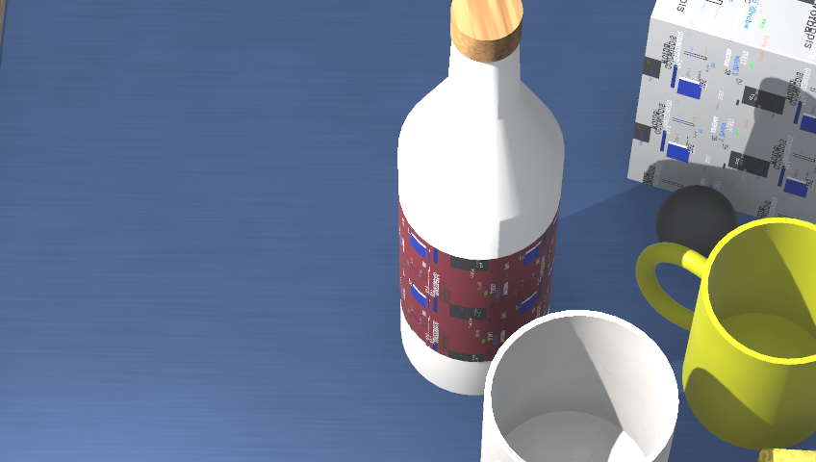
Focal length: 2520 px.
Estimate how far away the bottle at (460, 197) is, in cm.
115.1
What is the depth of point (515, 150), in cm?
110.9
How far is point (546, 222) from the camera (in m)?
1.16
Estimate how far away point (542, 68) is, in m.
1.39
